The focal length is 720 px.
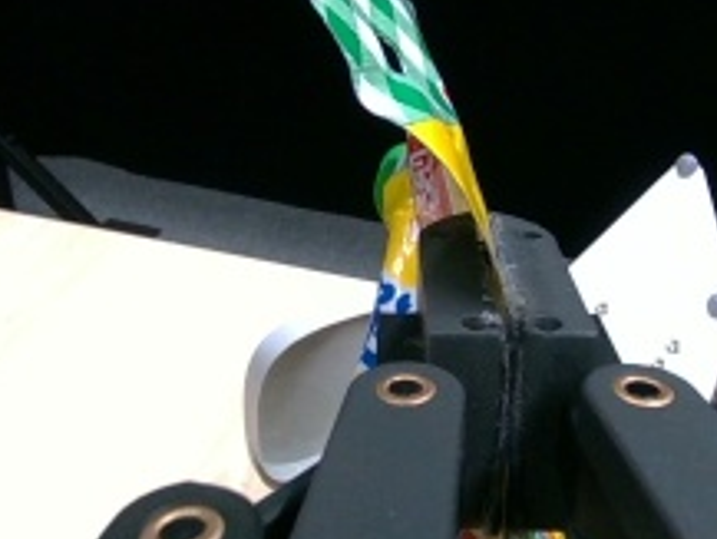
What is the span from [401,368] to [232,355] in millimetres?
446

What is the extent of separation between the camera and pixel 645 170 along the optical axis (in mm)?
1303

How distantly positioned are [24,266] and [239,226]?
1.148 m

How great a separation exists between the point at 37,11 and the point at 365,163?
72.3cm

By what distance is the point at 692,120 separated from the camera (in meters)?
1.226

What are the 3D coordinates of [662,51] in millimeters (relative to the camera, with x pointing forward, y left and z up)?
(1161, -517, 371)

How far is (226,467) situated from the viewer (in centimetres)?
43.3

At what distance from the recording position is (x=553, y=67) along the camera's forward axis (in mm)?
1229

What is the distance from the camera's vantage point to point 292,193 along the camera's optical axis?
1568 mm

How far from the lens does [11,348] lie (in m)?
0.501

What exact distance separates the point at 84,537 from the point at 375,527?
15.11 inches

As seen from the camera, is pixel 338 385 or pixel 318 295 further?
pixel 318 295

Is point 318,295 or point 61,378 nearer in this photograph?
point 61,378

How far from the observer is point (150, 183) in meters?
1.841

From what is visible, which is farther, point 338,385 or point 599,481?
point 338,385

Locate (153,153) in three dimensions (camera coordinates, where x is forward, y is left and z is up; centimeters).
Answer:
(159.2, 44.2, 25.4)

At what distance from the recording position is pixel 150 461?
1.424 feet

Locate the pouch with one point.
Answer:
[378,41]

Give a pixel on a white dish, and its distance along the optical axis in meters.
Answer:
[295,395], 0.278 meters
